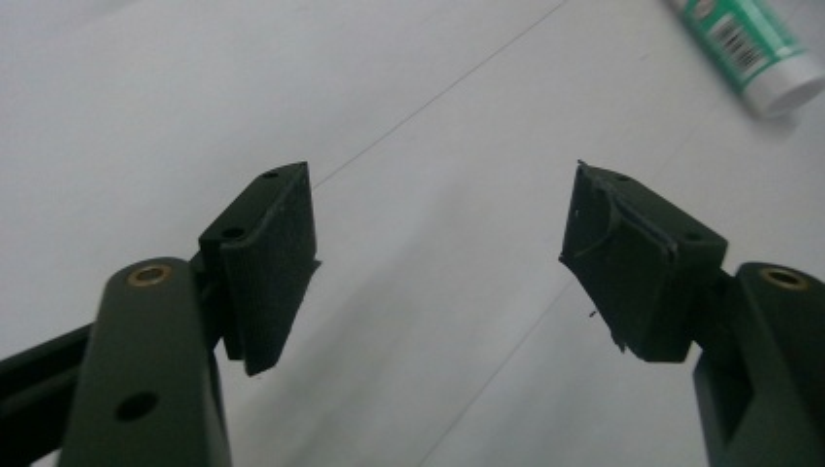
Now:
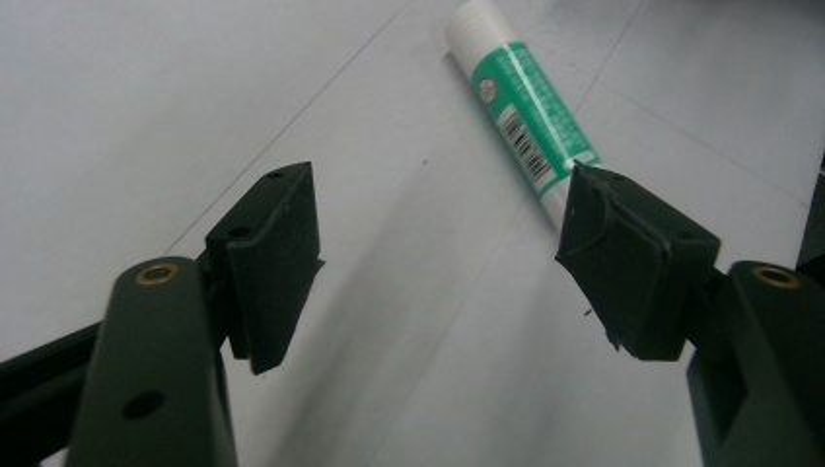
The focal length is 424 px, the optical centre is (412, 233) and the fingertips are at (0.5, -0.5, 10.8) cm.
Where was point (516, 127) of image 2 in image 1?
[729, 32]
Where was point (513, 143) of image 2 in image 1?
[723, 46]
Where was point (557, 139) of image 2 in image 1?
[773, 34]
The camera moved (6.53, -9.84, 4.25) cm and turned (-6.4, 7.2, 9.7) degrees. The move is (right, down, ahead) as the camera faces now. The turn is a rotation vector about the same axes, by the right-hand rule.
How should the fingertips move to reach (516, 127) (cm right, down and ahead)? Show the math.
In image 1: (729, 32)
Lens distortion: small
Corrected for the turn = (729, 32) rotated by (6.4, -7.2, -9.7) degrees = (630, -57)
Parallax in y = -57 - 127 = -184 px
Pixels from centre = -57 - 233 = -290 px
Depth = (focal length * move down - pixels from centre * move ahead) / parallax = (424 * (-9.84) - (-290) * 4.25) / (-184) = (-4172.16 - (-1232.5)) / (-184) = -2939.66 / (-184) = 16.0 cm
Right of the camera = (x - centre x) * depth / focal length = (516 - 412) * 16.0 / 424 = 3.9 cm
Down from the camera = (y - centre y) * depth / focal length = (127 - 233) * 16.0 / 424 = -4.0 cm
From the fingertips = (right, down, depth) - fingertips = (3.9, -4.0, 16.0) - (0.5, -0.5, 10.8) = (3.4, -3.5, 5.2) cm
Between the fingers? no
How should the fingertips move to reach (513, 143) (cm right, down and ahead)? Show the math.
In image 1: (723, 46)
Lens distortion: small
Corrected for the turn = (723, 46) rotated by (6.4, -7.2, -9.7) degrees = (626, -42)
Parallax in y = -42 - 143 = -185 px
Pixels from centre = -42 - 233 = -275 px
Depth = (focal length * move down - pixels from centre * move ahead) / parallax = (424 * (-9.84) - (-275) * 4.25) / (-185) = (-4172.16 - (-1168.75)) / (-185) = -3003.41 / (-185) = 16.2 cm
Right of the camera = (x - centre x) * depth / focal length = (513 - 412) * 16.2 / 424 = 3.9 cm
Down from the camera = (y - centre y) * depth / focal length = (143 - 233) * 16.2 / 424 = -3.4 cm
From the fingertips = (right, down, depth) - fingertips = (3.9, -3.4, 16.2) - (0.5, -0.5, 10.8) = (3.4, -2.9, 5.4) cm
Between the fingers? no
